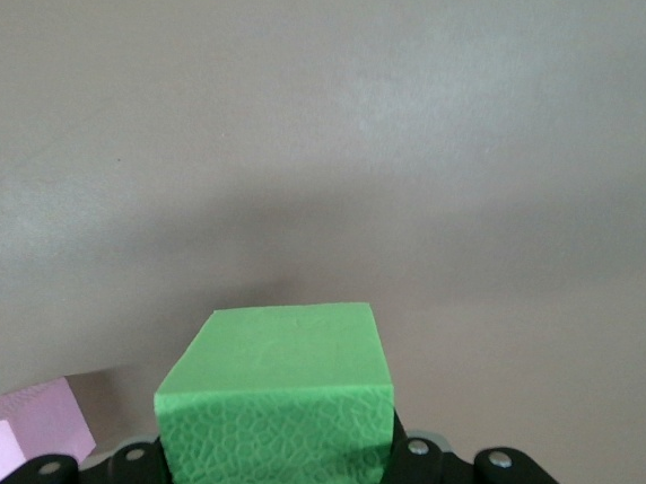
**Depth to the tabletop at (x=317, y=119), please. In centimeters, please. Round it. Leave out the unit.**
29

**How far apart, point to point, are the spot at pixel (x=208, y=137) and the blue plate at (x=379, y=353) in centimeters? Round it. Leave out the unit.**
not in this picture

